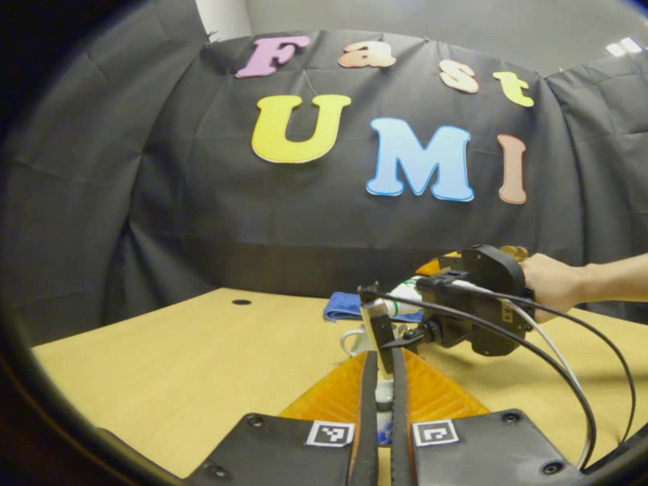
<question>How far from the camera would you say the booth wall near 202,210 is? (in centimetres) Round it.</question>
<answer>Estimated at 88 centimetres.</answer>
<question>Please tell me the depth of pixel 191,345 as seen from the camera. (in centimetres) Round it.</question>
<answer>About 41 centimetres.</answer>
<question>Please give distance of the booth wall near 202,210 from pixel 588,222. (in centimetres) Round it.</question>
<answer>It's about 150 centimetres.</answer>
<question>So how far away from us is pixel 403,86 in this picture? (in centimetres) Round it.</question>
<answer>Close to 83 centimetres.</answer>
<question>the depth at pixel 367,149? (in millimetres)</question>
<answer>That's 823 millimetres.</answer>
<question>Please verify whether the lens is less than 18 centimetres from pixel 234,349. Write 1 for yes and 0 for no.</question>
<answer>0</answer>
